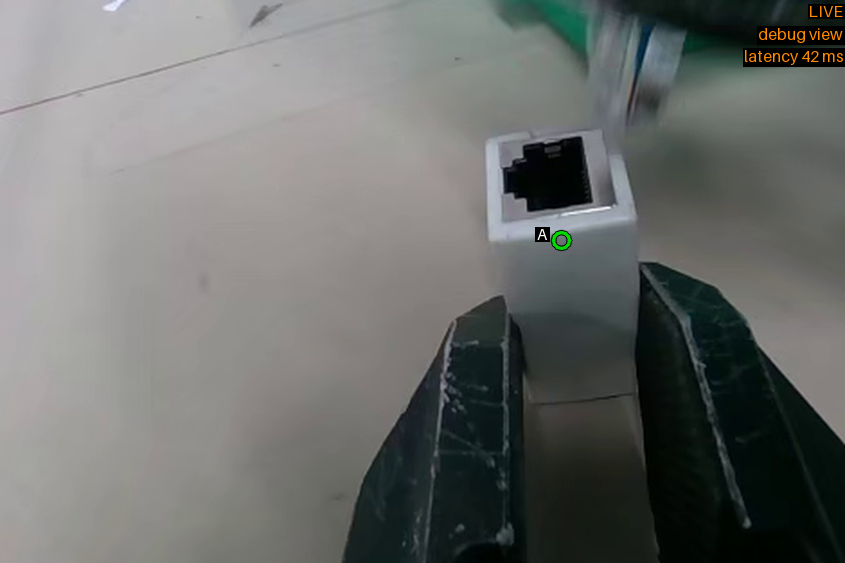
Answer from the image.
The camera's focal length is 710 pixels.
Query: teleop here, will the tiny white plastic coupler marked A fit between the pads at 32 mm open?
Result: yep
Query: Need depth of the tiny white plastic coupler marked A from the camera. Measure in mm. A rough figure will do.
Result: 83 mm
